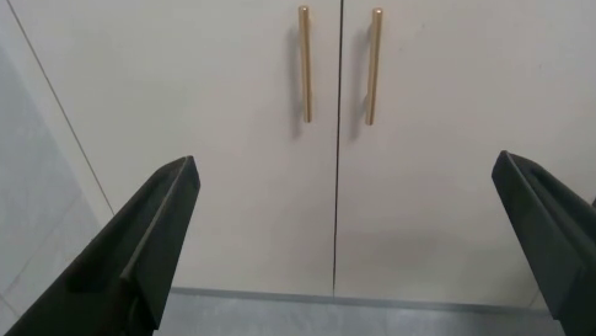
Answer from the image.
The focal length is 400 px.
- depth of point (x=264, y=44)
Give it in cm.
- 47.4 cm.
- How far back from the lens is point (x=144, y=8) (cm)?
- 46.4 cm.
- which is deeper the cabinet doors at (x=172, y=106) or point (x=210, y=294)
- Point (x=210, y=294).
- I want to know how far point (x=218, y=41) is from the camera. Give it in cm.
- 47.8 cm.
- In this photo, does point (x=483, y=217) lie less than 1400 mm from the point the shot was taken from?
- Yes.
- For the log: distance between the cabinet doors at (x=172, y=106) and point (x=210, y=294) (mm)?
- 542 mm.
